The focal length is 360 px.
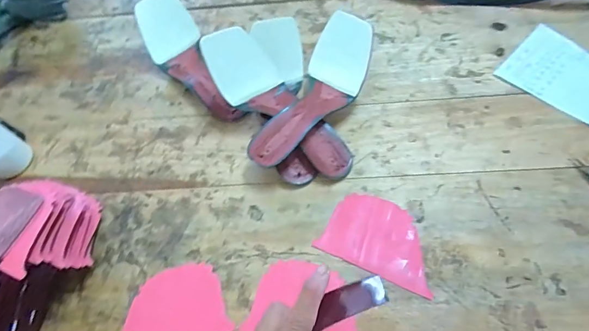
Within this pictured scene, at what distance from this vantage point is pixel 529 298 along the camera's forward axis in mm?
366

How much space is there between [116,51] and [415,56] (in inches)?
19.73

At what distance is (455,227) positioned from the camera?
16.24 inches

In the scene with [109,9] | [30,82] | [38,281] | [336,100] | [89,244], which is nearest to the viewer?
[38,281]

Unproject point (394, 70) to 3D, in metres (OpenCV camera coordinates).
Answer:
(0.153, -0.146, 0.548)

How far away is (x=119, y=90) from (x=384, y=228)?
459 mm

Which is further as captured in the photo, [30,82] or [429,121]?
[30,82]

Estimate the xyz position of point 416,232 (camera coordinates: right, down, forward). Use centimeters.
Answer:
(14.2, 7.8, 41.3)

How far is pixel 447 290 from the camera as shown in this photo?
14.92 inches

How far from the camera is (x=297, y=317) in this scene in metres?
0.255

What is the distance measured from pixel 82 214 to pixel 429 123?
0.453 metres

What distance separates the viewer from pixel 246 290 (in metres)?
0.398

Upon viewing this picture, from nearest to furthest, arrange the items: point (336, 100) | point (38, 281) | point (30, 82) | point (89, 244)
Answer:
point (38, 281) → point (89, 244) → point (336, 100) → point (30, 82)

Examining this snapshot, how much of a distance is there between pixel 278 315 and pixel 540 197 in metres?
0.348

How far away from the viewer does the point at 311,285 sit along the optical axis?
10.48 inches

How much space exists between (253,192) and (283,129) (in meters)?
0.090

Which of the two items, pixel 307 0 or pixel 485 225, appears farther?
pixel 307 0

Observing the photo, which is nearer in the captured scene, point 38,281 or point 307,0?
point 38,281

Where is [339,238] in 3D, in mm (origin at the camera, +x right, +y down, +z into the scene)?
(53, 86, 417)

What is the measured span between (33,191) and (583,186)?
630 mm

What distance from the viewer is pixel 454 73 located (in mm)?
536

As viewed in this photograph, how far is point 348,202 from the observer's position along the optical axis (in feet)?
1.446

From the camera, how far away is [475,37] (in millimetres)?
566
